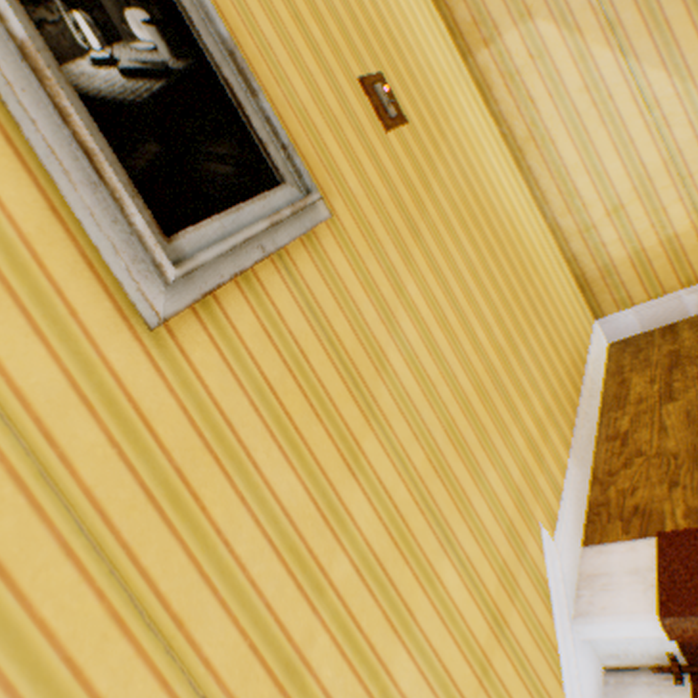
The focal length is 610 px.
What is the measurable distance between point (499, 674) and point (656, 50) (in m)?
2.98

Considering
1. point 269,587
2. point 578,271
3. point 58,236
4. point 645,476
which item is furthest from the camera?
point 578,271

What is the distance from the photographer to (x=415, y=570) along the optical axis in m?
1.47

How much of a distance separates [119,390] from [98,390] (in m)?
0.04

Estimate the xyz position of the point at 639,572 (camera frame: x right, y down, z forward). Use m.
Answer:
(0.93, 0.73, 2.13)

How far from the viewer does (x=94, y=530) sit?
84cm

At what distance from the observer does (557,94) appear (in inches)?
136

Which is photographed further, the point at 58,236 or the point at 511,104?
the point at 511,104

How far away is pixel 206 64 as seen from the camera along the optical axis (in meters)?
1.46

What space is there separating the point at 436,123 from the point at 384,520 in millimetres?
1947

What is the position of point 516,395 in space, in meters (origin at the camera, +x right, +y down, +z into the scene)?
(0.61, 0.18, 2.41)

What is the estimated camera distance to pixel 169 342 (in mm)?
1085

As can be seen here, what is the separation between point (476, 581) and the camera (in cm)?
168

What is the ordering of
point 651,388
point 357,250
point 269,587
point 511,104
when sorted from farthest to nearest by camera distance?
point 511,104, point 651,388, point 357,250, point 269,587

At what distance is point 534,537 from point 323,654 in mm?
1149

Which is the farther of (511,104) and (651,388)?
(511,104)

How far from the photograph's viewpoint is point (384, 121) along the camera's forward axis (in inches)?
90.1

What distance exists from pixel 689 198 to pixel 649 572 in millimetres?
2139

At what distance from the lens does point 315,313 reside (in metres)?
1.50

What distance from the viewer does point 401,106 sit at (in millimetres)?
2511

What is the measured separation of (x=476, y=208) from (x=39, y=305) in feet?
7.37

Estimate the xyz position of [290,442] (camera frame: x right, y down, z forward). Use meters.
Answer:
(-0.13, 0.20, 1.26)
